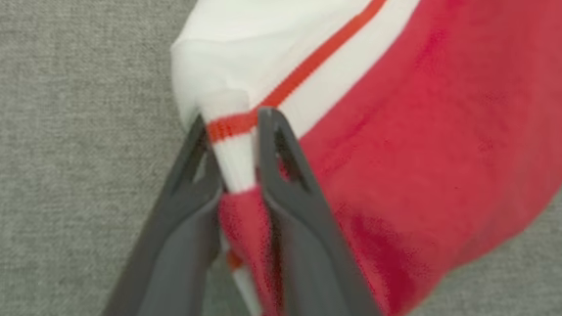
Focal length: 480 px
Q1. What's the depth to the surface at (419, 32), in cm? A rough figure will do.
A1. 14cm

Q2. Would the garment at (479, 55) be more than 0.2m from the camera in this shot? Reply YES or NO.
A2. NO

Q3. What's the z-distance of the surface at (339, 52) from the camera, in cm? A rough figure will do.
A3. 13cm

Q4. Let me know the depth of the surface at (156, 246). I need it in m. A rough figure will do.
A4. 0.07m

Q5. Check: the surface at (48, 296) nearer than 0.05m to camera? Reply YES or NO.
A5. NO

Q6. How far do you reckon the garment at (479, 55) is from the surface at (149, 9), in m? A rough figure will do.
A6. 0.09m

